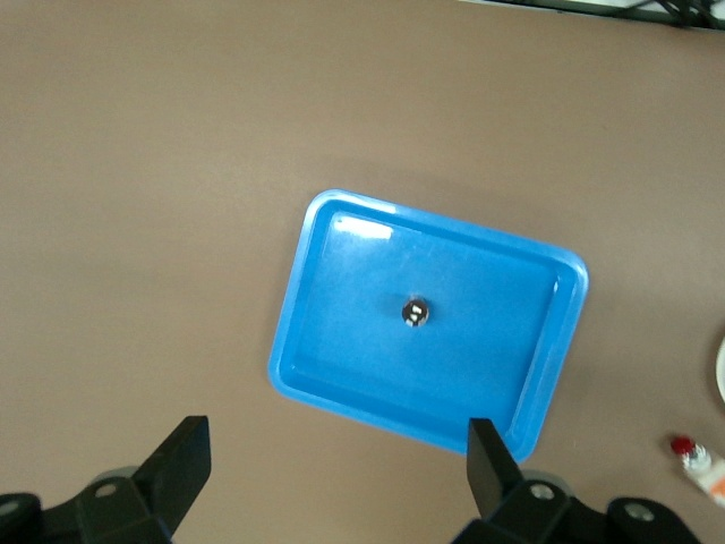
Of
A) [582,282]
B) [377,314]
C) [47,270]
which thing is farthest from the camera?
[47,270]

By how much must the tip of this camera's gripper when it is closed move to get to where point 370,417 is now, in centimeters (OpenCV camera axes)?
(1.6, 10.9, 36.9)

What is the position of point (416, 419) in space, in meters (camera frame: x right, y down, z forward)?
(0.062, 0.176, 0.539)

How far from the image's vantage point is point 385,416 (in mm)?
534

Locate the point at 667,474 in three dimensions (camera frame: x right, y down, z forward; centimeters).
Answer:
(36.2, 23.7, 52.2)

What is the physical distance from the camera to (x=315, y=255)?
0.543 m

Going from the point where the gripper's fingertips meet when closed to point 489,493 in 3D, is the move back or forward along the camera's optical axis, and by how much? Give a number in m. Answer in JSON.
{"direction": "back", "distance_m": 0.042}

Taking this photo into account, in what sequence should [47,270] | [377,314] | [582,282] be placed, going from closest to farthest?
1. [582,282]
2. [377,314]
3. [47,270]

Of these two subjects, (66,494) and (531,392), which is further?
(66,494)

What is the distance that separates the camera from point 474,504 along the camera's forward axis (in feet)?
1.819

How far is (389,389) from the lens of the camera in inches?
21.83

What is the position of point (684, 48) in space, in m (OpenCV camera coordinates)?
(0.353, -0.253, 0.483)

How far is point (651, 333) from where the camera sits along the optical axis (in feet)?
1.677

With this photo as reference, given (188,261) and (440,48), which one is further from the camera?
(188,261)

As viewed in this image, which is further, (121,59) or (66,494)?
(66,494)

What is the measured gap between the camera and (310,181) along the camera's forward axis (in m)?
0.547

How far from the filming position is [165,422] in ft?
1.964

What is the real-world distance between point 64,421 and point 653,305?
791mm

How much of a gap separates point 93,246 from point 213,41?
0.314 meters

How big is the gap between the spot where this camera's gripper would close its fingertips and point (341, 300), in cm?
39.1

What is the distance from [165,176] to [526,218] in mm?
458

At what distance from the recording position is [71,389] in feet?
2.010

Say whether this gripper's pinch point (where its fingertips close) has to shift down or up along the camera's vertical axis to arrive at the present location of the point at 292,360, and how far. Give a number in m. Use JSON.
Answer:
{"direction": "down", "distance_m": 0.046}

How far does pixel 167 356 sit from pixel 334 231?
0.285m

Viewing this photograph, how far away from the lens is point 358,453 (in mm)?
568

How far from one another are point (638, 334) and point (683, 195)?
0.167m

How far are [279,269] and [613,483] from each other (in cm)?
48.9
